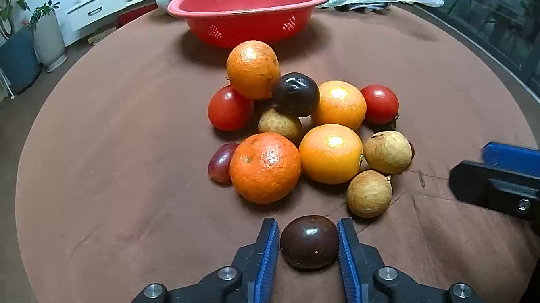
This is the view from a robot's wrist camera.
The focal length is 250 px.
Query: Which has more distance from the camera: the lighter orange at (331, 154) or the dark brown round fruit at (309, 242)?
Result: The lighter orange.
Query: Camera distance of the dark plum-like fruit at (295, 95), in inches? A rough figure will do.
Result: 5 in.
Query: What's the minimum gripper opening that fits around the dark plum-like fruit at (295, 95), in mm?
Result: 27 mm.
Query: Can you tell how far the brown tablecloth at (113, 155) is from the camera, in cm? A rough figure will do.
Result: 15 cm.
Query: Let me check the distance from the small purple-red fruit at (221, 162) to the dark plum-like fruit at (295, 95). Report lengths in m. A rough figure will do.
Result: 0.06 m.
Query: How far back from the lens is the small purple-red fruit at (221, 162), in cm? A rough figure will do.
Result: 14 cm.
